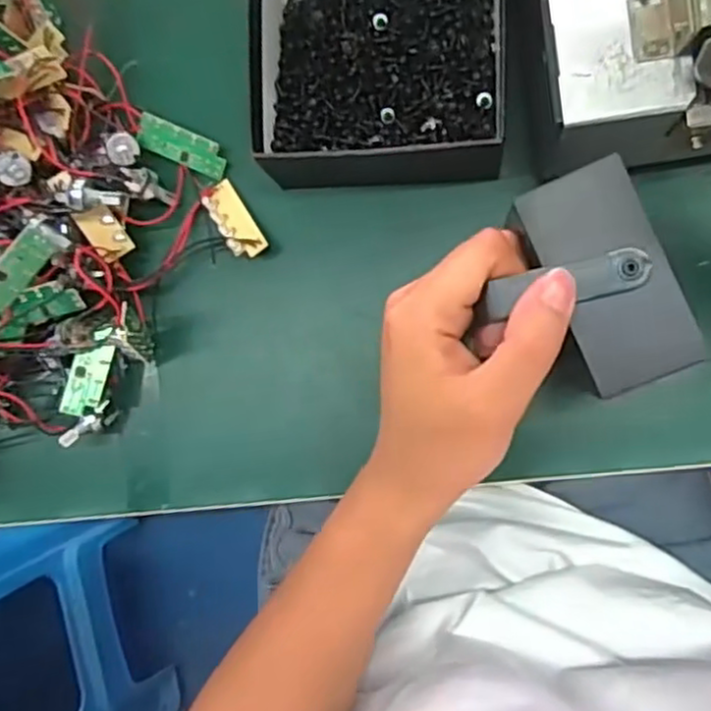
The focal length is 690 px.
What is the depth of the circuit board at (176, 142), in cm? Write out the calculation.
Opposite edges: (138, 127), (226, 167)
Physical size ≈ 5.0 cm
Size in the image = sqrt((226 - 138)^2 + (167 - 127)^2) = 97 px
Depth = focal length * physical size / size in the image = 690 * 5.0 / 97 = 35.6 cm
